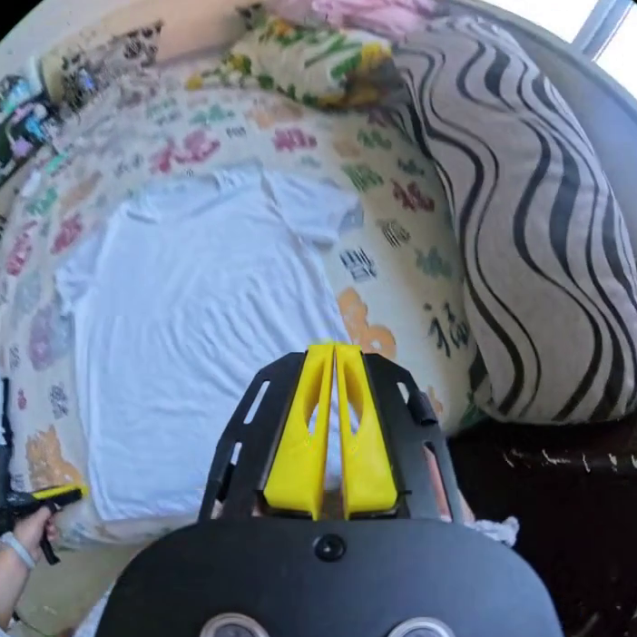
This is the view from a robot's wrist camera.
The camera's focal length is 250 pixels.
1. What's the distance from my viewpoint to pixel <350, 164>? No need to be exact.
59 centimeters
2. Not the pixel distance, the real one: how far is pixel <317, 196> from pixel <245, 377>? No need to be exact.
40 centimeters
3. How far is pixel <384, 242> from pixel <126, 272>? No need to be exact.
53 centimeters
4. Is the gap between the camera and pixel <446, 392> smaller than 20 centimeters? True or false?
False
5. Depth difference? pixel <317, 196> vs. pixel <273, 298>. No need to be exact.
9 centimeters
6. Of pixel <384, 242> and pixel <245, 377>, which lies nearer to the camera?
Pixel <245, 377>
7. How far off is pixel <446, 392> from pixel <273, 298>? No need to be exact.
35 centimeters
